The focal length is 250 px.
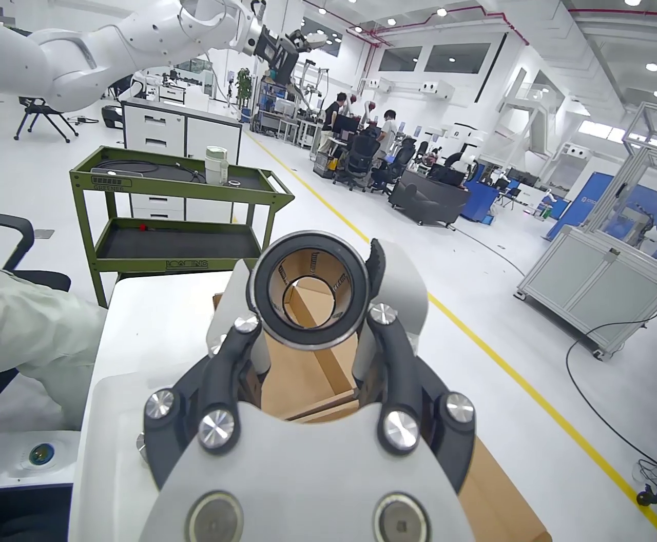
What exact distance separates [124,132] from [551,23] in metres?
6.249

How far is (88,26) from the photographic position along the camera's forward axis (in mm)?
4233

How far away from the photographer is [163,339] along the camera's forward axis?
538 millimetres

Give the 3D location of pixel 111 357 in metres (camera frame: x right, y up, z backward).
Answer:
(-0.419, -0.194, -0.473)

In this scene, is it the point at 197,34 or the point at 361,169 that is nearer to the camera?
the point at 197,34

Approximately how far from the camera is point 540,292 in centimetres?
235.8

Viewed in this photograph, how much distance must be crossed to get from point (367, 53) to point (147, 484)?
969.6cm

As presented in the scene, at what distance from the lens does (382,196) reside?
4.925 m

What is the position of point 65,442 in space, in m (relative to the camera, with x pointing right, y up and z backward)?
(-0.584, -0.416, -0.500)

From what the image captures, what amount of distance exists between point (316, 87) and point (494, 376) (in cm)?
721.2

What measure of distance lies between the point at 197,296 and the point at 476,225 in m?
5.873

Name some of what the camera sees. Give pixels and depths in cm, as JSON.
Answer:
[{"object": "olive-green cart", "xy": [154, 191], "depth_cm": 79.6}]

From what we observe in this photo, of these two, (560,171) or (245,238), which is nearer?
(245,238)

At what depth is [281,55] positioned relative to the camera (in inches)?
19.82

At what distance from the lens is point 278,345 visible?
589mm

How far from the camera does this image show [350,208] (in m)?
3.585

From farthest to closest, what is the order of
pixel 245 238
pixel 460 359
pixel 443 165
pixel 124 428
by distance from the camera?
pixel 443 165 → pixel 460 359 → pixel 245 238 → pixel 124 428

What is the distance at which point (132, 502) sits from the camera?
0.312 m
